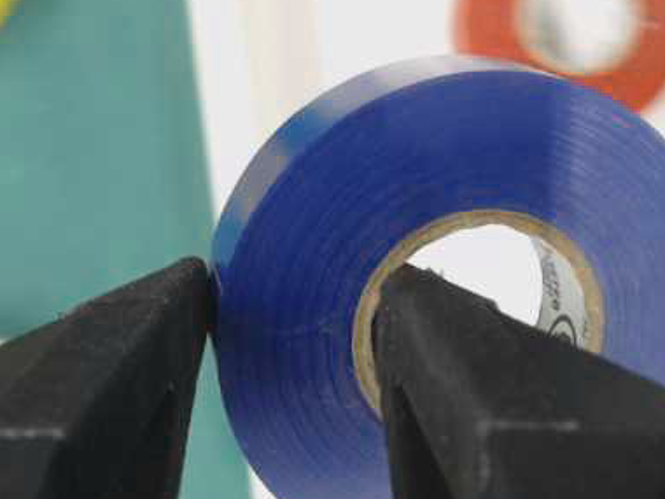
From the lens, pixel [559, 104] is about 14.9 cm away.
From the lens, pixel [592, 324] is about 15.9 cm away.
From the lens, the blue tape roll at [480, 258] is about 16.4 cm away.
